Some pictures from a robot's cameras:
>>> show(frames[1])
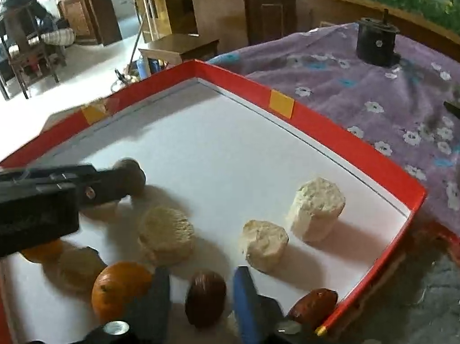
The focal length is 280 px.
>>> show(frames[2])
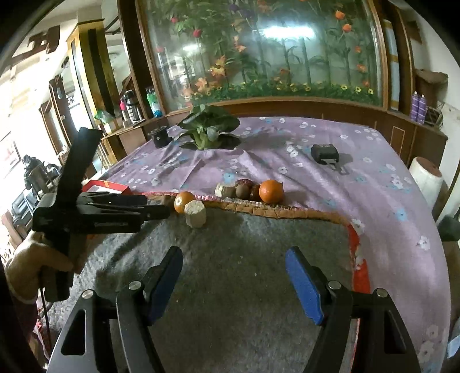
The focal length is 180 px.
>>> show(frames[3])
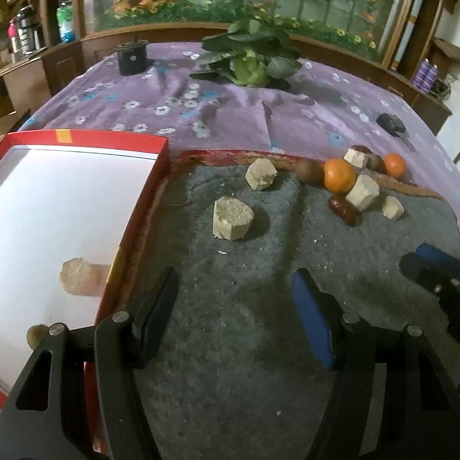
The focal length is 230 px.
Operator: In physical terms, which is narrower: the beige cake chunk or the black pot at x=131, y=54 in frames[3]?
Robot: The beige cake chunk.
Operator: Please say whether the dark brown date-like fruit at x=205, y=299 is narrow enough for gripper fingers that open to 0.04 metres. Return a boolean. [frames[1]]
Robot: True
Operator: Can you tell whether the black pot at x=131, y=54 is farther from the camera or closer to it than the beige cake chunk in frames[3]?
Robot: Farther.
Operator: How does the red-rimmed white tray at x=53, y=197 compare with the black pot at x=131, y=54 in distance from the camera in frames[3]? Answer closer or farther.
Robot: Closer.
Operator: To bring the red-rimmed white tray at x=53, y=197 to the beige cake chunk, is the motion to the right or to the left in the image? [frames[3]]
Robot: Right.
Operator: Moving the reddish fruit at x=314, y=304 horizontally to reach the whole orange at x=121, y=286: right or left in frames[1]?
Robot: Left.
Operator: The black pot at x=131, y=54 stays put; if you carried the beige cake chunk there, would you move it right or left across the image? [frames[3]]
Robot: Left.
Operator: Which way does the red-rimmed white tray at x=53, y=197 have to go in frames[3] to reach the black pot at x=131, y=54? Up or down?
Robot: Up.
